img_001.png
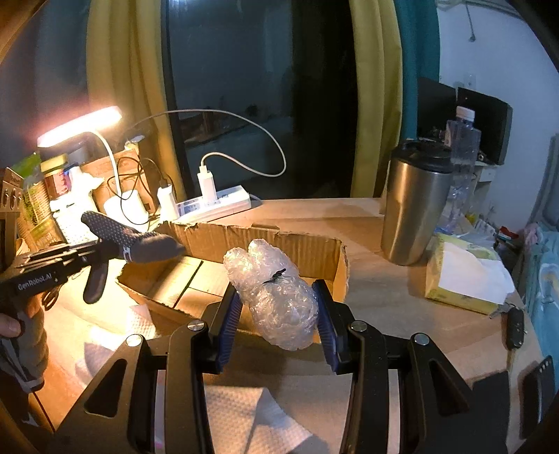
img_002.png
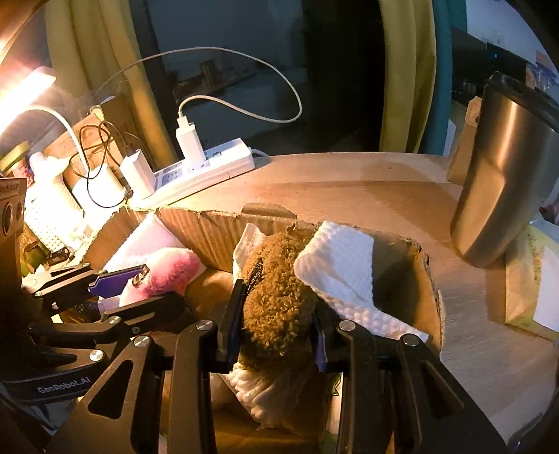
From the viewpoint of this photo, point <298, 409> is 10.1 cm away.
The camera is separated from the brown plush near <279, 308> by 8.2 cm.
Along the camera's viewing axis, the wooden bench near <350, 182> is 24.8 cm out.
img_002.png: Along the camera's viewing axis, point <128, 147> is 22.5 cm out.
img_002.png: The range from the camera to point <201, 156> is 28.1 cm.
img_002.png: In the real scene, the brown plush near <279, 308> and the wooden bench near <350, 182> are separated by 20.7 cm, point to point.
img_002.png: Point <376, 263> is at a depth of 11.6 cm.
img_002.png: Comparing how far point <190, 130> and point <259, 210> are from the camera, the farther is point <190, 130>.
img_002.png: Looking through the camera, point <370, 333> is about 6.8 cm away.
